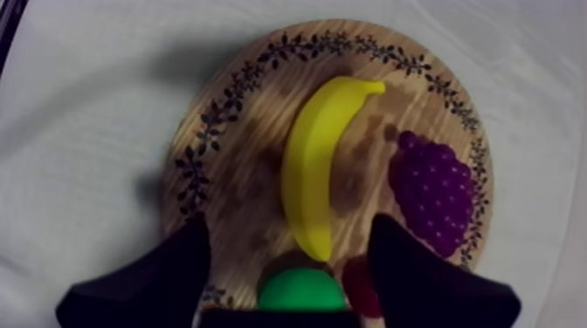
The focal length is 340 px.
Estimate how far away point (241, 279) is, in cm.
24.6
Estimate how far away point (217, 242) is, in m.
0.238
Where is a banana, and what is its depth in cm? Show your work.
Position in the image: (328, 111)
Edge pixels: (295, 239), (348, 76)
Apparent size = sqrt((348 - 295)^2 + (239 - 76)^2) = 171 px
True size ≈ 12.4 cm
Distance from the camera = focal length * true size / apparent size = 340 * 12.4 / 171 = 24.7 cm
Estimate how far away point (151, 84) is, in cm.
22.1
